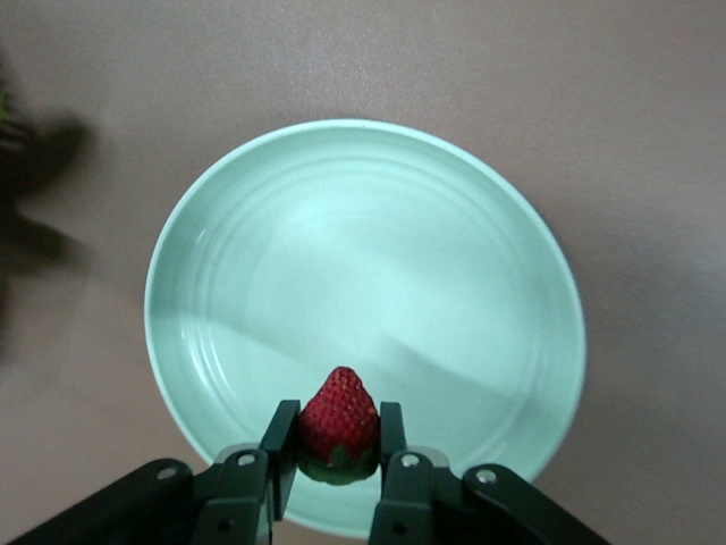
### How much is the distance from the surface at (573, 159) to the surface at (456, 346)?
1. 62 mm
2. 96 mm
2

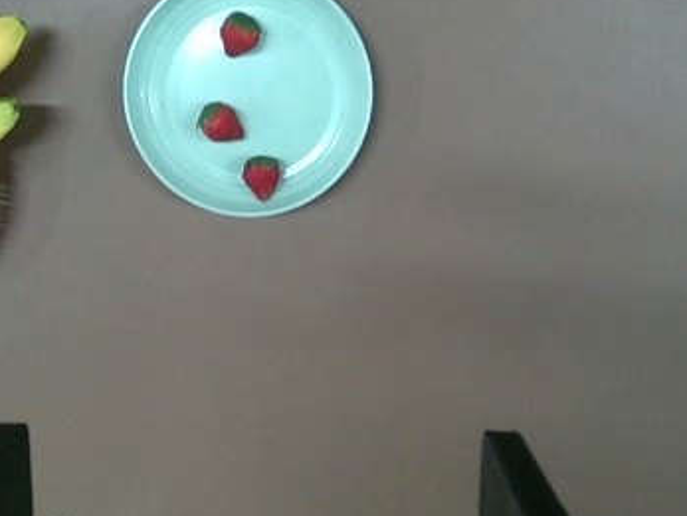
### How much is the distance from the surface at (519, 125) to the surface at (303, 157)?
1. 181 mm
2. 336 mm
1

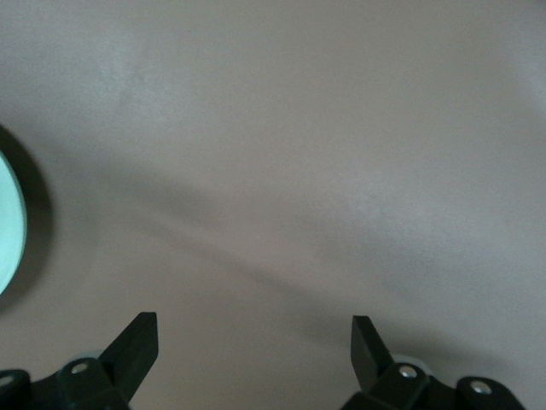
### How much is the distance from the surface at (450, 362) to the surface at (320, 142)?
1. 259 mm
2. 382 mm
1

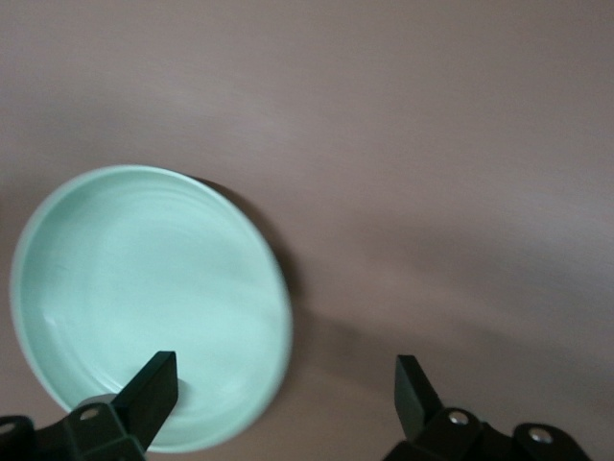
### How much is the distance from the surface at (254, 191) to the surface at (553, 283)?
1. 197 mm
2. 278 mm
1

